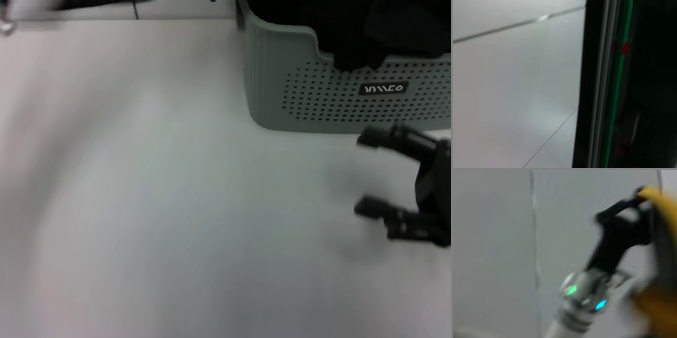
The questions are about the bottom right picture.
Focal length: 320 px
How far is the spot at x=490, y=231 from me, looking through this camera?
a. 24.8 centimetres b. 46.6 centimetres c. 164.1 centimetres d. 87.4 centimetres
d
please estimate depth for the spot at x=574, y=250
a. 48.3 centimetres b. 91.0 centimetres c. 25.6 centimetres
b
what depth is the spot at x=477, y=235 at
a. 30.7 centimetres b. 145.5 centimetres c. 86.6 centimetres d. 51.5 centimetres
c
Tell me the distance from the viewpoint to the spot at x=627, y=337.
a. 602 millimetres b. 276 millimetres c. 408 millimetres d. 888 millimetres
d
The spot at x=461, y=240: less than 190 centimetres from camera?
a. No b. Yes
b
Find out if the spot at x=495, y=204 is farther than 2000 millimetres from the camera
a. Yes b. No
b
